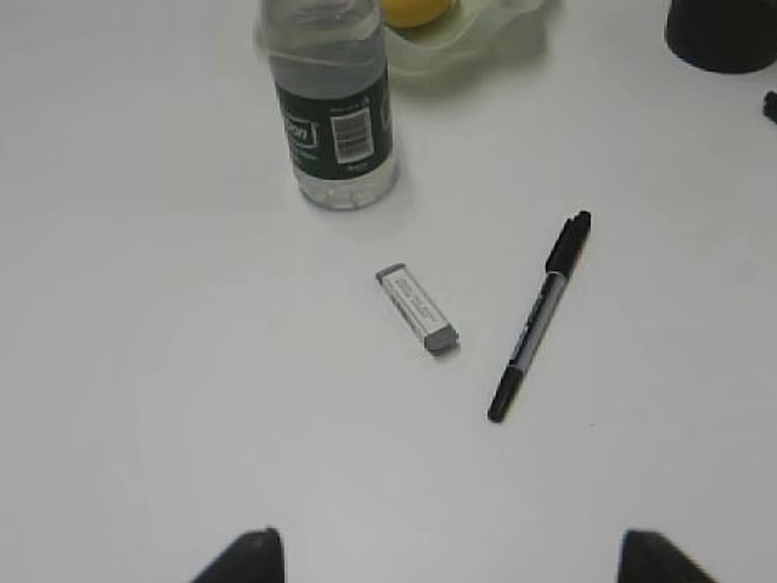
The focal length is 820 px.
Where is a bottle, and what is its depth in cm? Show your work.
Pixel: (323, 42)
Edge pixels: (282, 107), (388, 95)
Apparent size = sqrt((388 - 282)^2 + (107 - 95)^2) = 107 px
True size: about 5.4 cm
Depth = focal length * true size / apparent size = 820 * 5.4 / 107 = 41.4 cm
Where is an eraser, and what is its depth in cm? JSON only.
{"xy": [435, 332], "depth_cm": 40.4}
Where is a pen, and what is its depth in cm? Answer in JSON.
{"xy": [574, 232], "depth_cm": 44.1}
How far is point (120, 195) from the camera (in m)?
0.480
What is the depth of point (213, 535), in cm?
36.0
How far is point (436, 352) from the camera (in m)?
0.410
